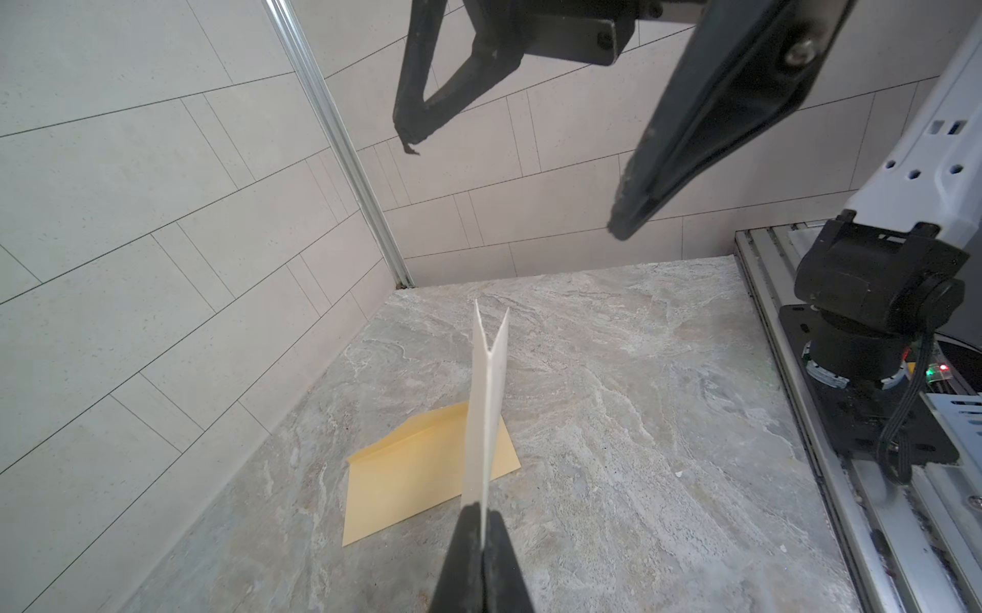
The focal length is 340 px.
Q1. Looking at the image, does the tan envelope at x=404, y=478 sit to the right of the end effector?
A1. no

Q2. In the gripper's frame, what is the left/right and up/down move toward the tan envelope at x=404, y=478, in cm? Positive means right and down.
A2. (-8.4, 26.7)

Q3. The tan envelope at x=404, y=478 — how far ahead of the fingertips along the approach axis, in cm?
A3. 24.7

